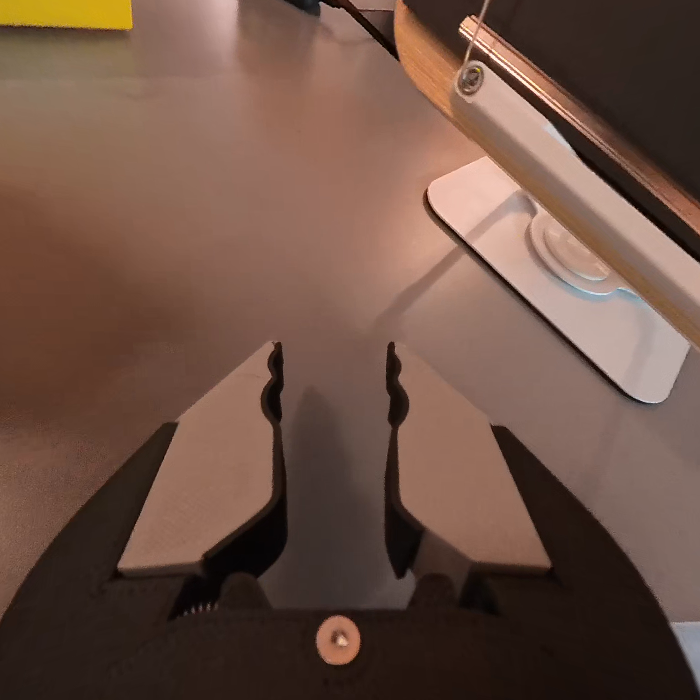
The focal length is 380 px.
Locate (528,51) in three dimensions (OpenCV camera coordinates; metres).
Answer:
(0.083, -0.137, 0.194)

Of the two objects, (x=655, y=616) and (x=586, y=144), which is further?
(x=586, y=144)

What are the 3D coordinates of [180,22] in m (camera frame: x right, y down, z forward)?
(-0.131, -0.248, 0.310)

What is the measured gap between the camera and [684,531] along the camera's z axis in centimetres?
21.3

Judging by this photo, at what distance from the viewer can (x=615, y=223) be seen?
173 millimetres

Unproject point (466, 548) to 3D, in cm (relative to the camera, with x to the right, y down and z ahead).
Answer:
(2.0, 3.5, 6.3)

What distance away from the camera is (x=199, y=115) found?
261 millimetres

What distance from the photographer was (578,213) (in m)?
0.185

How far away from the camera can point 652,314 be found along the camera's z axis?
0.312 metres

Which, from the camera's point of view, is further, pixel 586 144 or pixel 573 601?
pixel 586 144

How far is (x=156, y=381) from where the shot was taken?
0.160m

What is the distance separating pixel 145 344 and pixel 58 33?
23.8cm

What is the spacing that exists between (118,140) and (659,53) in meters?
0.268

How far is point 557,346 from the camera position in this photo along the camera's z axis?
10.27 inches

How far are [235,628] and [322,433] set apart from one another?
126 millimetres

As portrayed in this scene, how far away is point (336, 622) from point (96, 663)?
32mm

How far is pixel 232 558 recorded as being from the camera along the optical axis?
0.204 feet

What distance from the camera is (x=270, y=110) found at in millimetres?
290

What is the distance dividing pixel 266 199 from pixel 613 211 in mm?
182

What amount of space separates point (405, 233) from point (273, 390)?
0.197 meters
